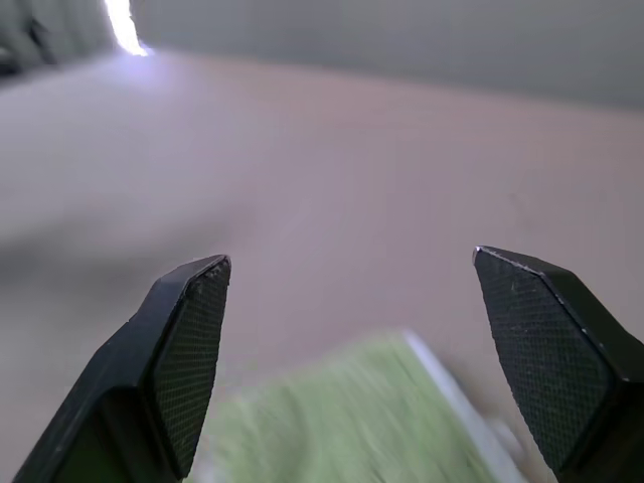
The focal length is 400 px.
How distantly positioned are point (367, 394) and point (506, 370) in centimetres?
13.3

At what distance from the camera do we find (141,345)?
0.205ft

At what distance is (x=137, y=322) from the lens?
2.63 inches

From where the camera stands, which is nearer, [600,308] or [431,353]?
[600,308]

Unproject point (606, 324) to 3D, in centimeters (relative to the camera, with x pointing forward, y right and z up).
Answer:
(6.5, 4.8, -1.4)

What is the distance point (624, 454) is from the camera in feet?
0.20

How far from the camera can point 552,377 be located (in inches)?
2.79

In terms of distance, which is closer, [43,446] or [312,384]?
[43,446]

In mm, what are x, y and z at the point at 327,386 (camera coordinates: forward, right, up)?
(215, 6, -80)

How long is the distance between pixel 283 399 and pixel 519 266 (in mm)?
162

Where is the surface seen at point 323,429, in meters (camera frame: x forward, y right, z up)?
(0.197, 0.003, -0.094)

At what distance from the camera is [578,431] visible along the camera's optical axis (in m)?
0.07

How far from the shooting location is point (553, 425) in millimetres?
71

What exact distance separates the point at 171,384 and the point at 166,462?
1.4cm

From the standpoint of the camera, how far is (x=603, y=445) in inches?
2.41

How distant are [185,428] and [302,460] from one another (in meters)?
0.13

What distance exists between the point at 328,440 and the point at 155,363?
0.16m

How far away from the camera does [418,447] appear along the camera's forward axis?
0.19 m

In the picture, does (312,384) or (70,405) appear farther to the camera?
(312,384)

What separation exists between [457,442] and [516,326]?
0.432 ft

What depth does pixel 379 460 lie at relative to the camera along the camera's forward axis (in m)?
0.18
